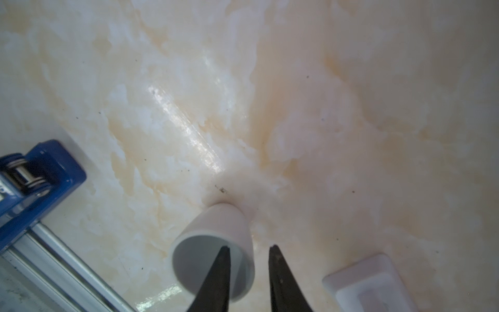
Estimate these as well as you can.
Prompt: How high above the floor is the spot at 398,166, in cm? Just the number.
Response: 0.0

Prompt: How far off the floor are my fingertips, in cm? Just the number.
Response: 2.9

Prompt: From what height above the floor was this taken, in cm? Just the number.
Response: 10.4

